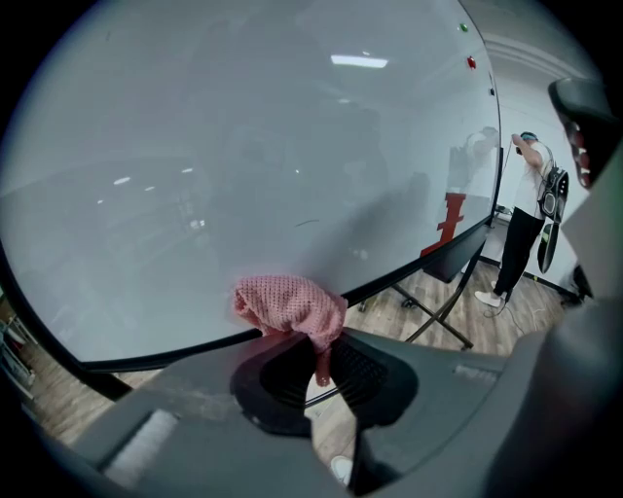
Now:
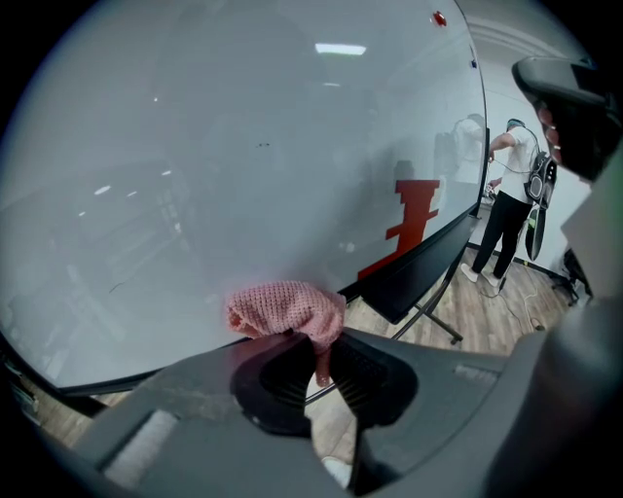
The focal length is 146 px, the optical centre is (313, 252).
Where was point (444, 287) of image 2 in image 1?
[458, 294]
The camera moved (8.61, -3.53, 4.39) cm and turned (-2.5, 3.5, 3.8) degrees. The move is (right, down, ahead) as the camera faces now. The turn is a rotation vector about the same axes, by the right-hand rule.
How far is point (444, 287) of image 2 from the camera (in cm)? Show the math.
Match in image 1: (458, 294)
Lens distortion: too large to triangulate
Depth ≈ 64.9 cm
